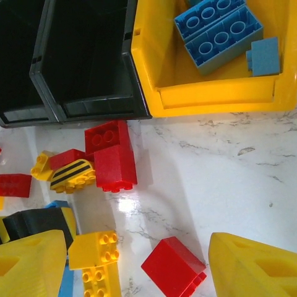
Operator: Not the pixel distance, the real one: how far is point (172,270) from the lone red lego seen at (173,266)? No need to be exact.
Robot: 3 mm
Operator: Not the pixel distance, the real one: how far is point (61,53) from point (9,229)?
1) 373 mm
2) 199 mm
3) 1301 mm
4) 696 mm
Robot: 2
Operator: Not the pixel distance, the real one: how far is point (235,101) from point (32,90)?
1) 313 mm
2) 181 mm
3) 542 mm
4) 937 mm
Robot: 1
Operator: Not the pixel distance, the real one: how far is point (216,237) from point (134,124)?
1) 207 mm
2) 374 mm
3) 676 mm
Robot: 1
Operator: Estimate how far from the lens the lone red lego seen at (173,266) is.
1) 299 mm
2) 195 mm
Robot: 2
Operator: Is point (172,270) at a shallower depth than point (134,124)?
1) No
2) Yes
Robot: 2
Operator: At what distance from the camera does point (9,229) appear?
1) 392 mm
2) 201 mm
Robot: 2
Operator: Given point (32,90) and point (216,237), return the one closer to the camera.
1) point (32,90)
2) point (216,237)
Robot: 2
